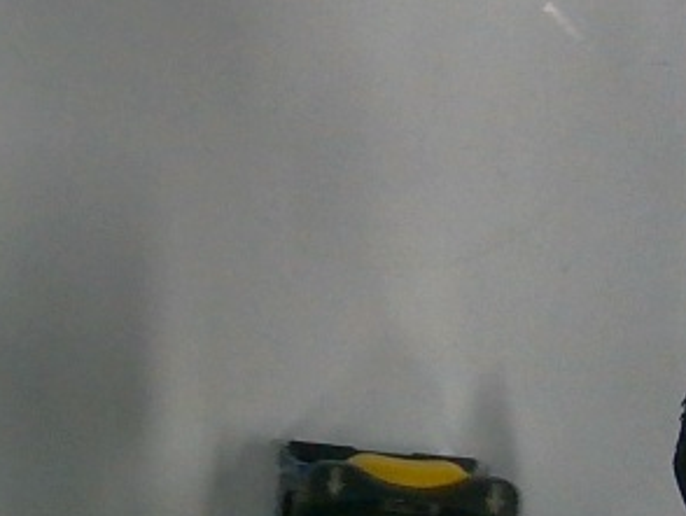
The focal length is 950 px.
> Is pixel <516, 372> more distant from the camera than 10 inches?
Nope
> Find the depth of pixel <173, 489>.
Roughly 5.3 inches.
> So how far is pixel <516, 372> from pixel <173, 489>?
About 2.0 inches.
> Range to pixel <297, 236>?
It's 5.4 inches away.
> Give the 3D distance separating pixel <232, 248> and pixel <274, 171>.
I get 0.5 inches.
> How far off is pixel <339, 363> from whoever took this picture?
I'd say 5.4 inches.
